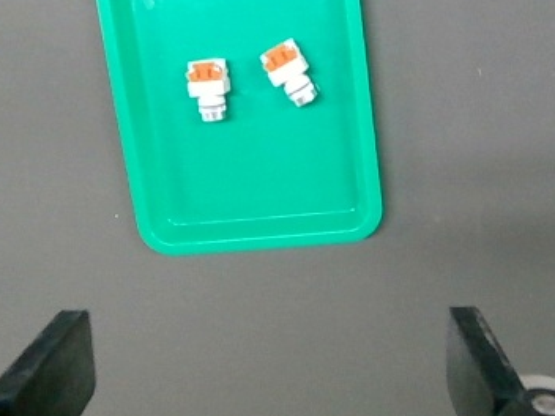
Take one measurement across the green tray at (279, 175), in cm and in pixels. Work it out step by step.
True span ≈ 26.4 cm
Edges: (115, 105), (367, 72)
Span in the image = √((367 − 115)² + (105 − 72)²) = 254 px
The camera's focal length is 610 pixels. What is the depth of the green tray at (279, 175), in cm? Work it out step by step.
Distance from the camera = focal length × true span ÷ span in the image = 610 × 26.4 ÷ 254 = 63.4 cm
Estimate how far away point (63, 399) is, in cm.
13.4
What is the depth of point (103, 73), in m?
0.662
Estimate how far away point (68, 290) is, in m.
0.716
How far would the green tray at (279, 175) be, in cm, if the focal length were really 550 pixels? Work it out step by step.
Distance from the camera = focal length × true span ÷ span in the image = 550 × 26.4 ÷ 254 = 57.2 cm
